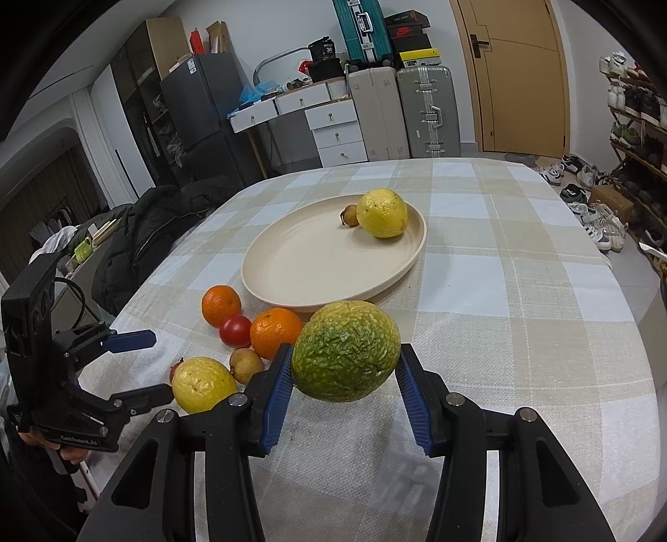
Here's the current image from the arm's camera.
Depth of the spot at (427, 169) from the viewer?
1) 96.8 cm
2) 44.0 cm
2)
How far is the wrinkled green-yellow fruit near (345, 351) to the dark jacket near (154, 225)?
1) 91.8 cm
2) 21.0 cm
3) 44.0 cm
4) 191.9 cm
1)
From this vantage point, how far off is the spot at (141, 358)?
1) 250.3 cm
2) 24.1 cm
3) 52.6 cm
4) 114.7 cm
2)
